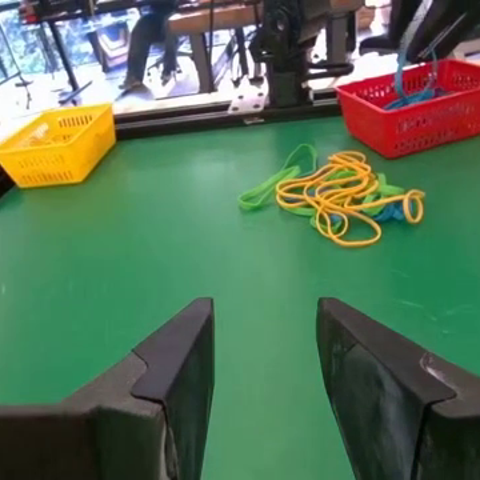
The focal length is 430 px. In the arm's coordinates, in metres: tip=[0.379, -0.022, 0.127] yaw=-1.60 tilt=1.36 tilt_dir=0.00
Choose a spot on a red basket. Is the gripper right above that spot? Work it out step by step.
Red basket: at (403, 131)
Spot straight below the gripper: below the picture
Error right in the picture ≈ 0.153 m
Error up in the picture ≈ 0.335 m
Picture right, in the arm's axes = (cos(yaw), sin(yaw)) = (cos(-1.60), sin(-1.60)) = (-0.029, -1.000)
Picture up, in the arm's axes = (-sin(yaw), cos(yaw)) = (1.000, -0.029)
Move = error right × picture right + error up × picture up = 0.153 × (-0.029, -1.000) + 0.335 × (1.000, -0.029) = (0.331, -0.163) m
New position = tip + move = (0.379, -0.022) + (0.331, -0.163) = (0.710, -0.185) m
Distance to move = √(0.331² + (-0.163)²) = 0.369 m
Lined up (within 0.02 m)? 0.369 ≥ 0.02, so no
